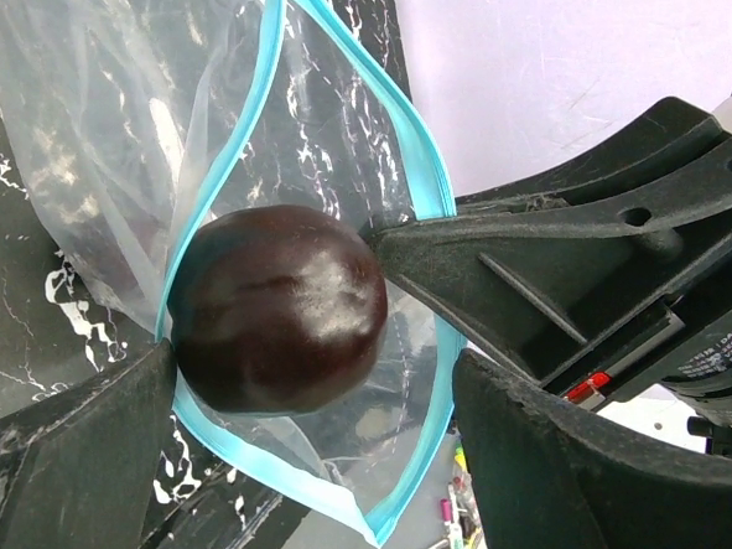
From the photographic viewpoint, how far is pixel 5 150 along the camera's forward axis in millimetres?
294

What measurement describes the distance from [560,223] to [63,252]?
29.6 centimetres

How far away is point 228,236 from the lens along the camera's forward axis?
0.440 feet

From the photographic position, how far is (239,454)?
0.543ft

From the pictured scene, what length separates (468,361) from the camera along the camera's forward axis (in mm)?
127

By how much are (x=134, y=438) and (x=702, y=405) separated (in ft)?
0.76

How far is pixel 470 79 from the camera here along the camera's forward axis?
717 mm

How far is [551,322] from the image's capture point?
0.618 ft

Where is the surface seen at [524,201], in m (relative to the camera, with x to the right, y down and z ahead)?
(0.051, -0.024, 0.179)

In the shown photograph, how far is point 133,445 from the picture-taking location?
106mm

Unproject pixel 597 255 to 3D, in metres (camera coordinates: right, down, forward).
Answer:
(0.073, -0.006, 0.178)

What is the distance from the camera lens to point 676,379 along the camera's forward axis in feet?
0.70

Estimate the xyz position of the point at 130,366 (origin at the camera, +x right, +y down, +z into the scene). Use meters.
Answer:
(-0.052, 0.020, 0.113)

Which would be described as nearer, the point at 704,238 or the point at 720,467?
the point at 720,467

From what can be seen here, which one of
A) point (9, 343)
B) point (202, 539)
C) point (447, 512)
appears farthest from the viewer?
point (447, 512)

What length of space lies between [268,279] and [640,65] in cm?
63.5

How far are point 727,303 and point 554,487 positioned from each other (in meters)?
0.13

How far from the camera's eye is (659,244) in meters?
0.17

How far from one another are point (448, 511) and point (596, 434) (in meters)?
0.87

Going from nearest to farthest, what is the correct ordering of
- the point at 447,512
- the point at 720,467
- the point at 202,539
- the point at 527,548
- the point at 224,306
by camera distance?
the point at 720,467
the point at 527,548
the point at 224,306
the point at 202,539
the point at 447,512

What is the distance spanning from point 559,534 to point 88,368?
34.2cm

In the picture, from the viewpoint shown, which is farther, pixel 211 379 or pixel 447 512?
pixel 447 512

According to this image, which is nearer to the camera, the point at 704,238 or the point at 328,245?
the point at 328,245
